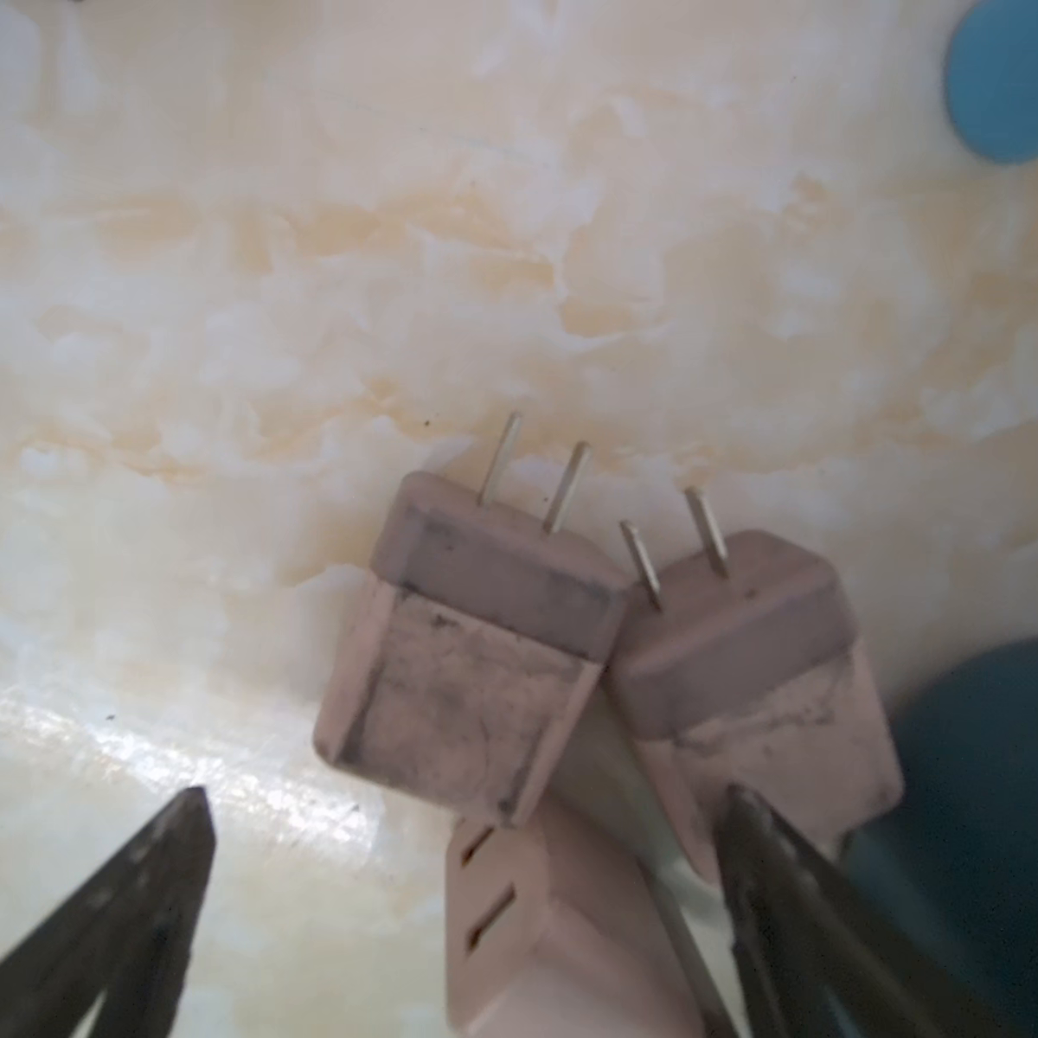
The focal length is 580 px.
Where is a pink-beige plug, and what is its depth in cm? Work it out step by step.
Pixel: (739, 682)
Edges: (626, 724), (858, 633)
Size in pixels = √((858 - 626)² + (724 - 633)²) = 249 px
Physical size ≈ 3.9 cm
Distance from the camera = focal length × physical size / size in pixels = 580 × 3.9 / 249 = 9.1 cm
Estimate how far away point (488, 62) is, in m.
0.102
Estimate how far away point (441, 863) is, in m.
0.124
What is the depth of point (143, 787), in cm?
11.8
